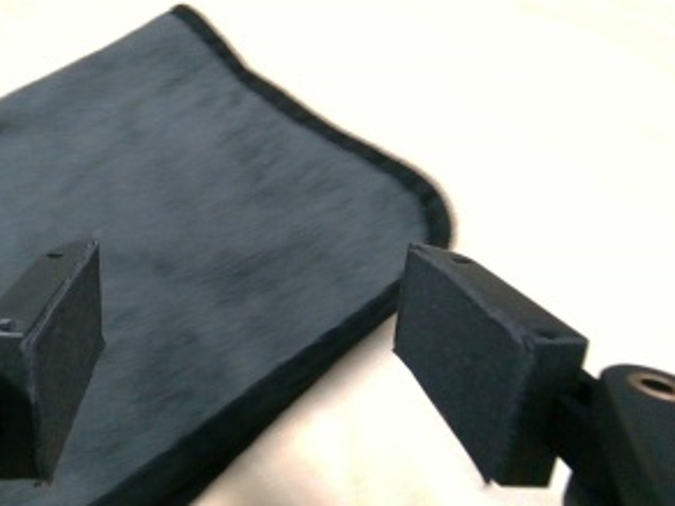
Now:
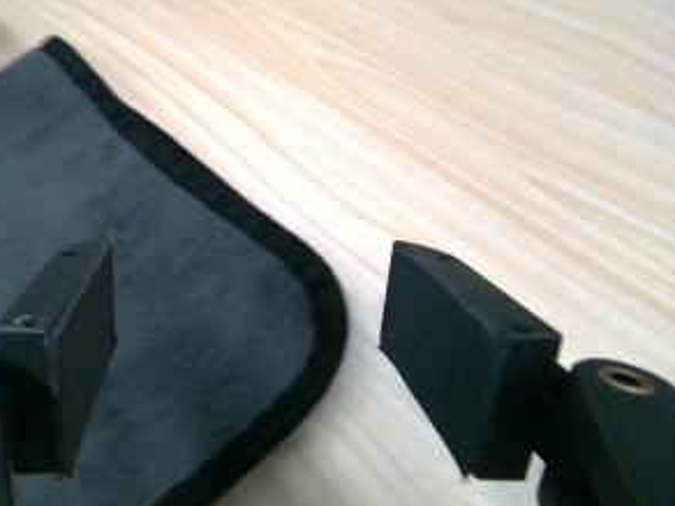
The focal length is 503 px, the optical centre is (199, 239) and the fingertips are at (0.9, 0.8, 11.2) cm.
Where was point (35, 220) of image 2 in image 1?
[179, 148]
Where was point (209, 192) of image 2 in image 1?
[325, 130]
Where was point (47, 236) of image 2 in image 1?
[191, 161]
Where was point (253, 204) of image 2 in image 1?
[362, 140]
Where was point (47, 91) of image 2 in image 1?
[178, 47]
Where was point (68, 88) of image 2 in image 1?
[197, 46]
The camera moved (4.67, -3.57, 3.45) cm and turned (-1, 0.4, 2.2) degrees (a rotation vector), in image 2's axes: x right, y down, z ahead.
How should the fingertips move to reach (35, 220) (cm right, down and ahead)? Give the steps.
Match in image 1: (179, 148)
Lens distortion: small
Without the rotation = (179, 148) rotated by (1, -0.4, -2.2) degrees = (172, 140)
Disparity in x = 172 - 35 = 137 px
Pixels from centre = 172 - 199 = -27 px
Depth = (focal length * move right - pixels from centre * move ahead) / disparity = (503 * 4.67 - (-27) * 3.45) / 137 = (2349.01 - (-93.15)) / 137 = 2442.16 / 137 = 17.8 cm
Right of the camera = (x - centre x) * depth / focal length = (35 - 199) * 17.8 / 503 = -5.8 cm
Down from the camera = (y - centre y) * depth / focal length = (220 - 239) * 17.8 / 503 = -0.7 cm
From the fingertips = (right, down, depth) - fingertips = (-5.8, -0.7, 17.8) - (0.9, 0.8, 11.2) = (-6.7, -1.5, 6.6) cm
Between the fingers? no
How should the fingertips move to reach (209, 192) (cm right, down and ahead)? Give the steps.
Match in image 1: (325, 130)
Lens distortion: small
Without the rotation = (325, 130) rotated by (1, -0.4, -2.2) degrees = (317, 116)
Disparity in x = 317 - 209 = 108 px
Pixels from centre = 317 - 199 = 118 px
Depth = (focal length * move right - pixels from centre * move ahead) / disparity = (503 * 4.67 - 118 * 3.45) / 108 = (2349.01 - 407.1) / 108 = 1941.91 / 108 = 18.0 cm
Right of the camera = (x - centre x) * depth / focal length = (209 - 199) * 18.0 / 503 = 0.4 cm
Down from the camera = (y - centre y) * depth / focal length = (192 - 239) * 18.0 / 503 = -1.7 cm
From the fingertips = (right, down, depth) - fingertips = (0.4, -1.7, 18.0) - (0.9, 0.8, 11.2) = (-0.5, -2.5, 6.8) cm
Between the fingers? no
